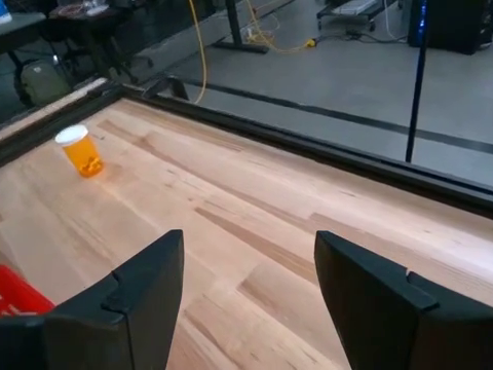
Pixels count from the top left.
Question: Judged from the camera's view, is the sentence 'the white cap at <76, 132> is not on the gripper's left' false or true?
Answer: false

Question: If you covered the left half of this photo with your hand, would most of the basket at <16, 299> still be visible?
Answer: no

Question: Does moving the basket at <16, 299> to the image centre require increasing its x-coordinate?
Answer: yes

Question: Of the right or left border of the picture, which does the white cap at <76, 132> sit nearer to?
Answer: left

